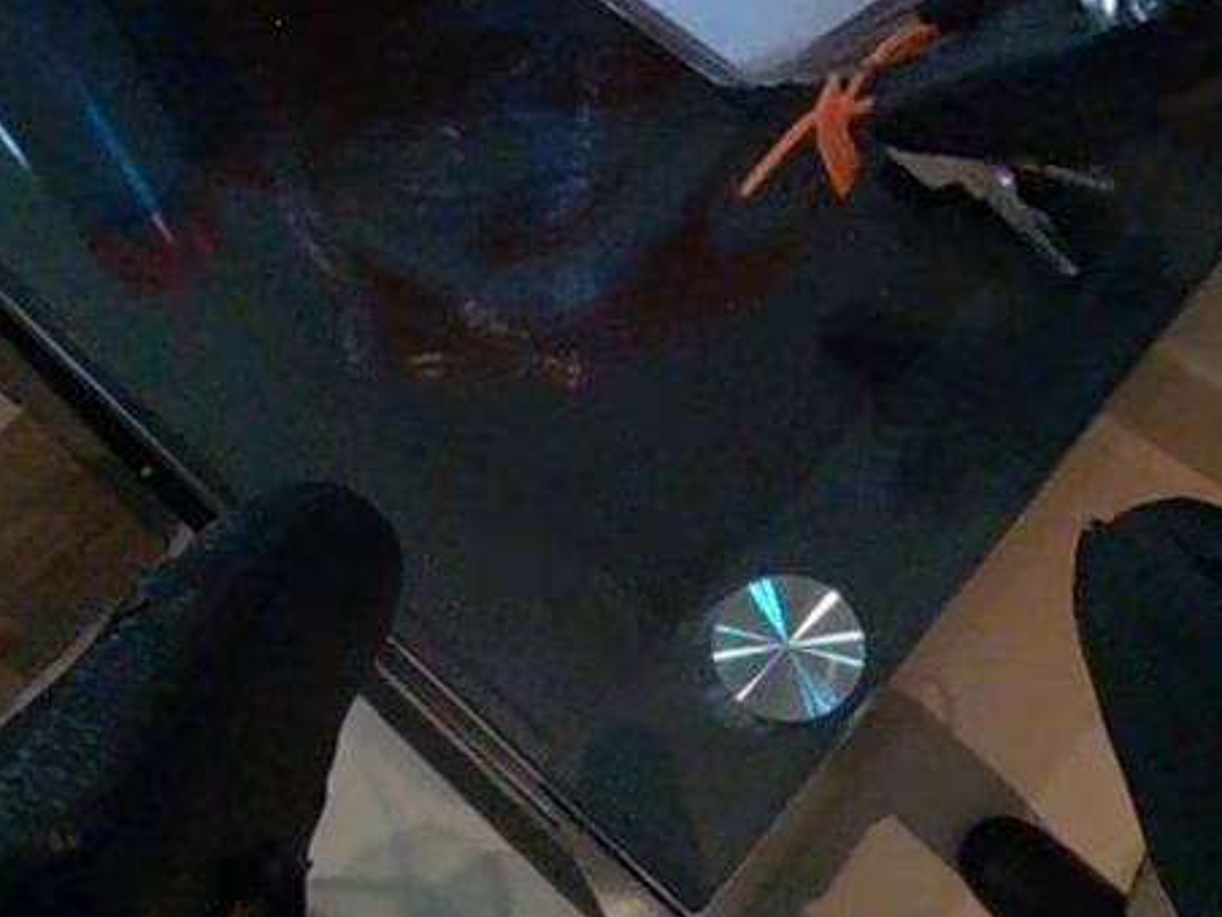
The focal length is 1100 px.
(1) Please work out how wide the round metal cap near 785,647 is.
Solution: I'd estimate 1.2 in.
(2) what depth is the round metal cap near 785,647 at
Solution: I'd estimate 8.0 in.
